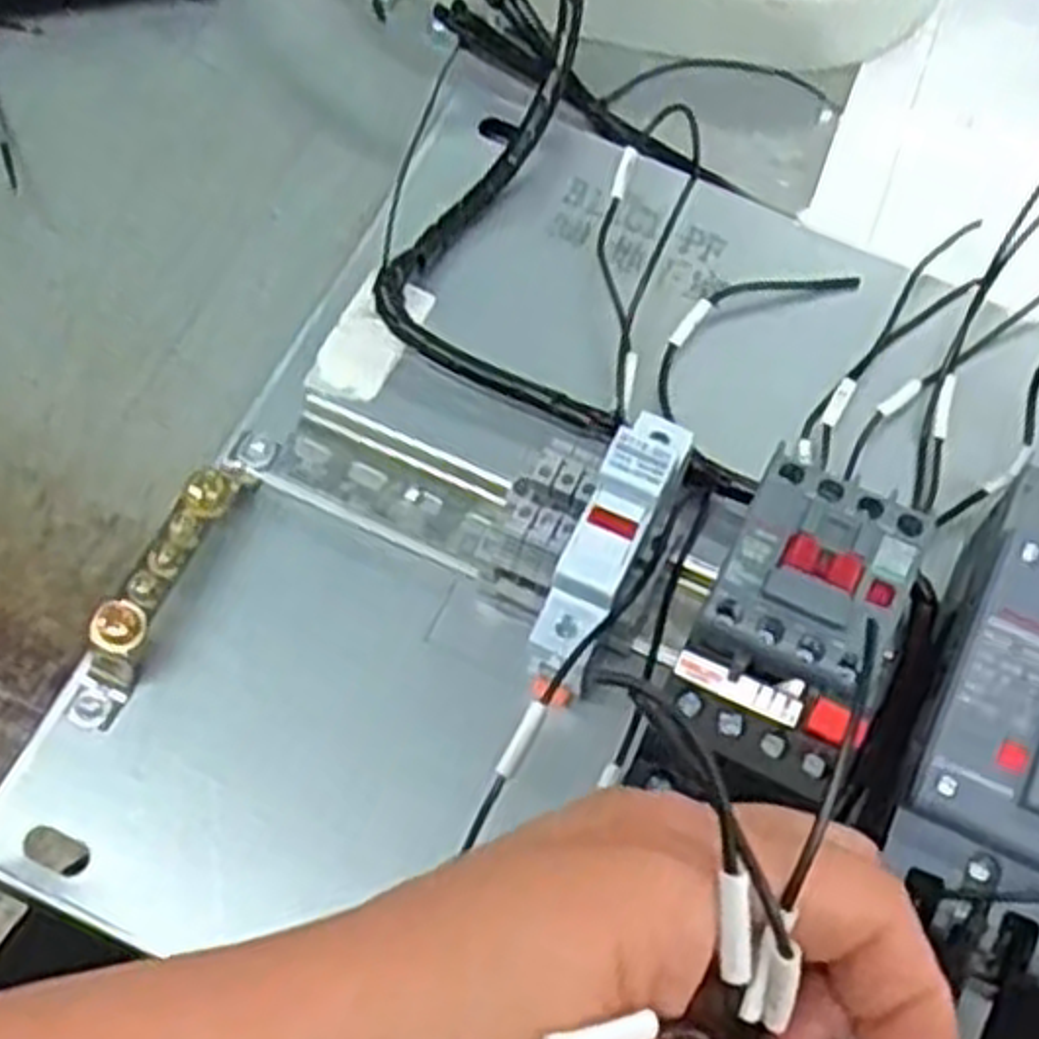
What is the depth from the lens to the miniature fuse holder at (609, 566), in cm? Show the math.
Edge pixels: (660, 416), (535, 694)
Actual size parallel to the image plane ≈ 8.6 cm
Apparent size = √((660 - 535)² + (694 - 416)²) = 305 px
Focal length ≈ 1280 px
Depth = focal length × actual size / apparent size = 1280 × 8.6 / 305 = 36.1 cm
